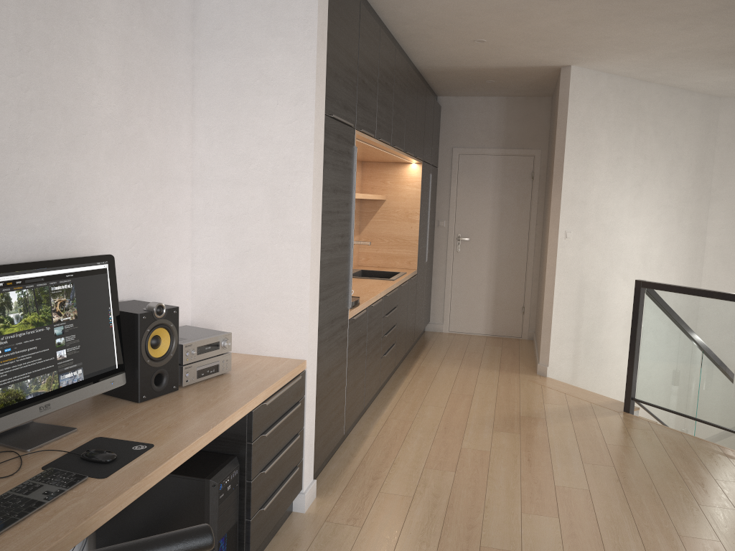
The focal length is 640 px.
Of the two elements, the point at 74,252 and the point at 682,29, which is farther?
the point at 682,29

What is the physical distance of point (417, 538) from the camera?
287cm

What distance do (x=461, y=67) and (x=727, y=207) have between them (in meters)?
3.30

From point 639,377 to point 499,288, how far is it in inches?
106

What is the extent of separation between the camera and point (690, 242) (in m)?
6.58

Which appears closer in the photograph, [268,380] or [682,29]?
[268,380]

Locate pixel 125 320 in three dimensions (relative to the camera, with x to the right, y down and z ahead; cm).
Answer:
(-86, 16, 227)

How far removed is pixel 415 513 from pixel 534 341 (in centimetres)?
406

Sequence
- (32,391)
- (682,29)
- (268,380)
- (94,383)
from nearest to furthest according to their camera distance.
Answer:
(32,391) < (94,383) < (268,380) < (682,29)

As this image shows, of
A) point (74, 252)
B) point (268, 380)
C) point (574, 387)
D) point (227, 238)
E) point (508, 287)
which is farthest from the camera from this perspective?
point (508, 287)

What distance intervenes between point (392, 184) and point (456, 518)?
374 cm

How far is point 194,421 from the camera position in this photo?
212 centimetres

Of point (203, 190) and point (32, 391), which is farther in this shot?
point (203, 190)

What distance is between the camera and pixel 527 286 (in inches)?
283

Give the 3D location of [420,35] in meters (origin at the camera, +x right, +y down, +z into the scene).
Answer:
(0.38, -1.73, 4.60)

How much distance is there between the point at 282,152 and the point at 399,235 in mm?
3398

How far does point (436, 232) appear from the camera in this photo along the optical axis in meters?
7.37

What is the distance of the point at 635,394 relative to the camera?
4.76 metres

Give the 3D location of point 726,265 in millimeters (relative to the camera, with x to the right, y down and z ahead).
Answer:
(3782, -110, 6701)

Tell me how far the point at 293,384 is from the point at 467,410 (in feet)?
7.21

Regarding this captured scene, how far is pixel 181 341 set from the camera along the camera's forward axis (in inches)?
98.4

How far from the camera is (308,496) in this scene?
309 cm

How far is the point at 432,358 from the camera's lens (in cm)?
620
